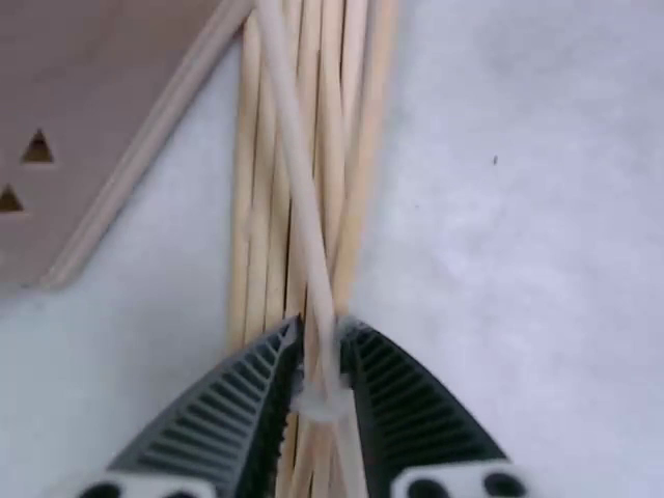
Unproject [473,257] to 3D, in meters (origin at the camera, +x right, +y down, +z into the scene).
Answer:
(0.040, 0.002, 0.132)

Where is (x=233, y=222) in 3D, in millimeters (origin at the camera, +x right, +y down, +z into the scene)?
(-30, -8, 141)

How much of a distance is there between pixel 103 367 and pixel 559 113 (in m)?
0.164

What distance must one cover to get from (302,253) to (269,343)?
2.9cm

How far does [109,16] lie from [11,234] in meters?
0.061

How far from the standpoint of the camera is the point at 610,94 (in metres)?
0.119

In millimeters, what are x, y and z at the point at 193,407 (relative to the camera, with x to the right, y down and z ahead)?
(-28, 31, 94)

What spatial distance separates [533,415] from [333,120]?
10.1 cm

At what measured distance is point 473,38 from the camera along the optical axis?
123 millimetres

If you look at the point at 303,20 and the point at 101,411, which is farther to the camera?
the point at 101,411

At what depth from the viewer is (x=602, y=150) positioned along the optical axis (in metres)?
0.121

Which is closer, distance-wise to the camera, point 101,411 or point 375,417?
point 375,417

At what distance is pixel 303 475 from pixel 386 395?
56 millimetres

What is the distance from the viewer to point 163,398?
161mm

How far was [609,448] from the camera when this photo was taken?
0.133 m

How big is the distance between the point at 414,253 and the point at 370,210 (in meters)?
0.018

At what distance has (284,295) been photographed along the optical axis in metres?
0.138

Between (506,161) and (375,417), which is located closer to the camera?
(375,417)

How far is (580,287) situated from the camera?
0.128m

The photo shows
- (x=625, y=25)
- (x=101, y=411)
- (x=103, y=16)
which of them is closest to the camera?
(x=103, y=16)

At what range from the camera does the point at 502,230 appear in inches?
5.09

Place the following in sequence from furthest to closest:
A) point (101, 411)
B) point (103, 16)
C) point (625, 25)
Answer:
point (101, 411) > point (625, 25) > point (103, 16)

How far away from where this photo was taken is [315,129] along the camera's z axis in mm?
129
